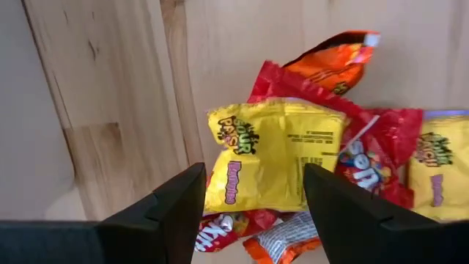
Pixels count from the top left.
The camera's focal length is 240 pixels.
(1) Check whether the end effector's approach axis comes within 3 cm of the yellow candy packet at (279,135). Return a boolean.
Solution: true
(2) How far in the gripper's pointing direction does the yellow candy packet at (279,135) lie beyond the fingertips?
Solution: 0.024 m
